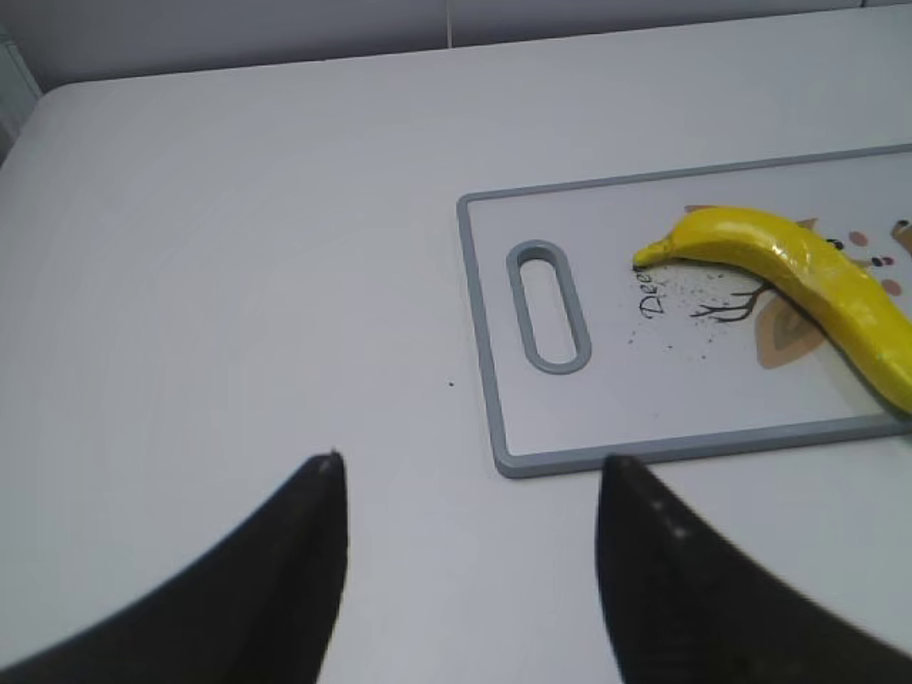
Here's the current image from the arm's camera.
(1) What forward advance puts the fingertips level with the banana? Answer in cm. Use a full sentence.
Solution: The forward distance from the fingertips along the gripper's pointing direction to the banana is 31.6 cm.
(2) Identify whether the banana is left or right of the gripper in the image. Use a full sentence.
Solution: The banana lies to the gripper's right.
